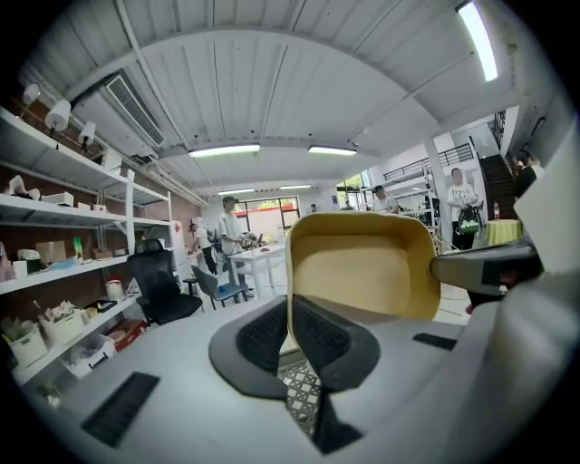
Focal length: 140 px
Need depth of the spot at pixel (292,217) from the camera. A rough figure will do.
17 ft.
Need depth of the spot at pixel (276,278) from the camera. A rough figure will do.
9 ft.
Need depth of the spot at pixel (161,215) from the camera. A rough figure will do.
8 ft.
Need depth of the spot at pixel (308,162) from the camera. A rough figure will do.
12 ft.
